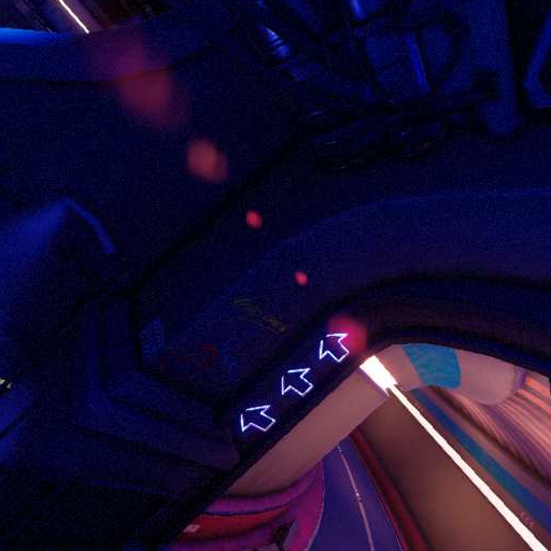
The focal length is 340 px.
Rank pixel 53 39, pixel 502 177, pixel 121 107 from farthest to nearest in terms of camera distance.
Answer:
1. pixel 121 107
2. pixel 53 39
3. pixel 502 177

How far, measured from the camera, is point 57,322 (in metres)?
9.07

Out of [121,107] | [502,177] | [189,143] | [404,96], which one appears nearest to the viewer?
[502,177]

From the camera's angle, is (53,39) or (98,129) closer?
(53,39)

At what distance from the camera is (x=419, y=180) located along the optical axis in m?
5.91

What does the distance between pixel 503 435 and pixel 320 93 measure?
100ft

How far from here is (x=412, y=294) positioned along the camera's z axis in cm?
767

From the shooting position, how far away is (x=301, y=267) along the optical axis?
7.65 metres

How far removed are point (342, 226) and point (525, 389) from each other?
1032 centimetres

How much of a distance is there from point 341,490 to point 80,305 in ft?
86.6

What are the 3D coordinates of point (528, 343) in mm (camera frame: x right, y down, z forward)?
(5476, 1448, 7451)

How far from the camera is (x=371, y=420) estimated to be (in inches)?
1779

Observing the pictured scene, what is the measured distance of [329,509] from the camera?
906 inches

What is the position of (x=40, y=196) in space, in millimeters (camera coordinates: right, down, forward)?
(-5084, -1738, 7446)

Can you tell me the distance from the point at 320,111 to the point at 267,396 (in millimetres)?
7081

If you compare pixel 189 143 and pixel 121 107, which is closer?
pixel 121 107

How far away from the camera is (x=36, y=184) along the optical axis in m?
7.30

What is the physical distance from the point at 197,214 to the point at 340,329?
4.92 m

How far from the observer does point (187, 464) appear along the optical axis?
28.6 feet

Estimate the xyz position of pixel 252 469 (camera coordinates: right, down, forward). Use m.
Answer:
(-0.78, 6.63, 12.35)

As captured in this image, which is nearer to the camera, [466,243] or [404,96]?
[404,96]

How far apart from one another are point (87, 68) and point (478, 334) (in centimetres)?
1023

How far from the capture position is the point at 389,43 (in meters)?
4.85
